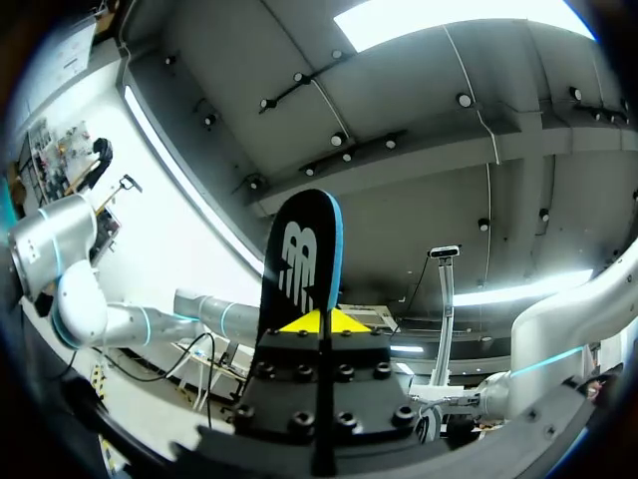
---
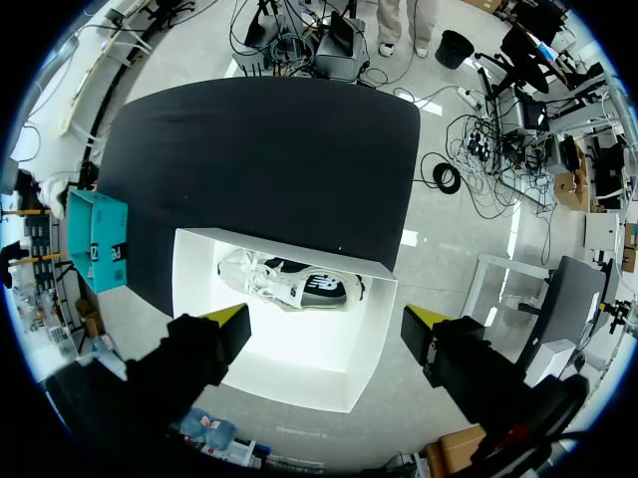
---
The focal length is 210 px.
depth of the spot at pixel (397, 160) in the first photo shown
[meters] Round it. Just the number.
1.7
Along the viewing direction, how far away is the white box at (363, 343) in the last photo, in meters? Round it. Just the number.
0.4
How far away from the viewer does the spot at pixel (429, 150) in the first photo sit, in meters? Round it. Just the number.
1.5
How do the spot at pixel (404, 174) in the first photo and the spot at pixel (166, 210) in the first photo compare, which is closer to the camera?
spot at pixel (404, 174) in the first photo
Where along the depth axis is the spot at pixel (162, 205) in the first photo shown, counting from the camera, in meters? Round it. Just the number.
2.3
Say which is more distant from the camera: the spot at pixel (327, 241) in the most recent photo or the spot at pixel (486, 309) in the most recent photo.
spot at pixel (486, 309) in the most recent photo
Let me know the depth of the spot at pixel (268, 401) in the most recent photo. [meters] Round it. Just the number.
1.3
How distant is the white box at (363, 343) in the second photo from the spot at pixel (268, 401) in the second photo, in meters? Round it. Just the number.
1.6
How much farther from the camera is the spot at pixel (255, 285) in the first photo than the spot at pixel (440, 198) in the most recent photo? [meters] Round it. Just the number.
2.3
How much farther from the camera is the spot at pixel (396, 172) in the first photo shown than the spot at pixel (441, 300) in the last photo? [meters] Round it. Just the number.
0.6
